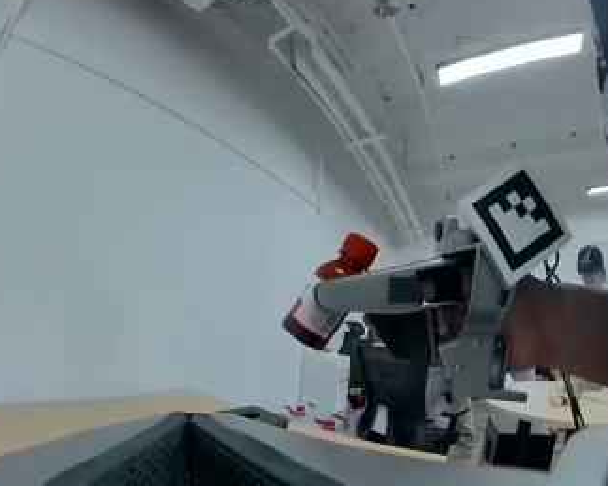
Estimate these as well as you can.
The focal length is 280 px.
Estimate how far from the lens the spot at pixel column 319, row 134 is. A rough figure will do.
Roughly 302cm.

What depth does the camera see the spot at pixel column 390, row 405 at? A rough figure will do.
Roughly 146cm.

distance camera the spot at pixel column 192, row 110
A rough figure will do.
Roughly 143cm.

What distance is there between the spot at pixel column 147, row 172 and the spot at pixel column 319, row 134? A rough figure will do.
Roughly 224cm.

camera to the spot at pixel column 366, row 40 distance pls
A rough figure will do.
Roughly 259cm.

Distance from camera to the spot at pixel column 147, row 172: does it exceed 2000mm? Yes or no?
No.

